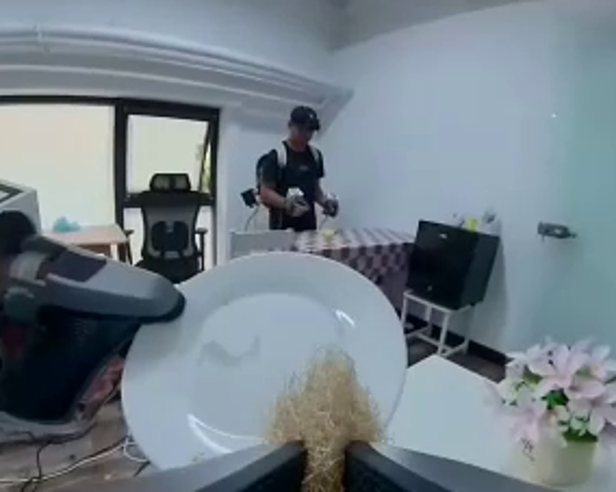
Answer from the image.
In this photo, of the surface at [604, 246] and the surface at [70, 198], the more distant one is the surface at [70, 198].
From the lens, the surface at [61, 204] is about 2.5 meters away.
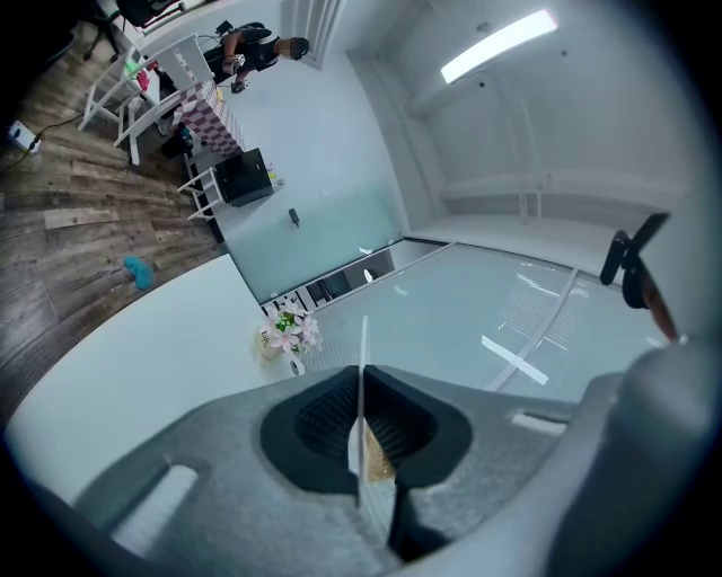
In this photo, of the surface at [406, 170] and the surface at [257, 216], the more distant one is the surface at [406, 170].
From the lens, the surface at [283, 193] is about 1.8 meters away.
